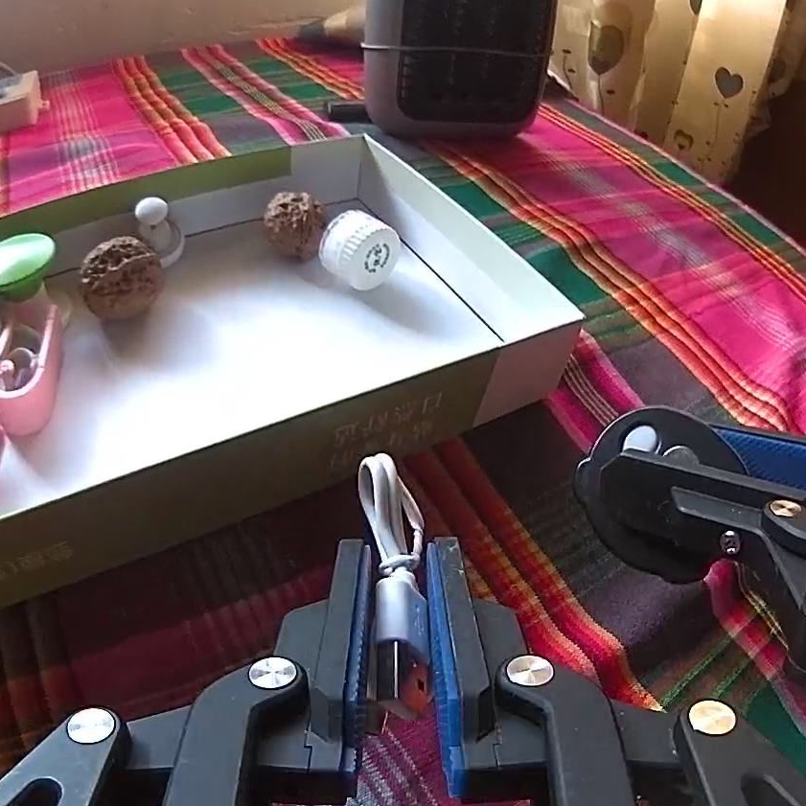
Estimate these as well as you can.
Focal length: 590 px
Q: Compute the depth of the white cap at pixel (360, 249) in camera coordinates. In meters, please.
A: 0.211 meters.
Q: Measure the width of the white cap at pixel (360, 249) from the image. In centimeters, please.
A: 3.1 centimeters.
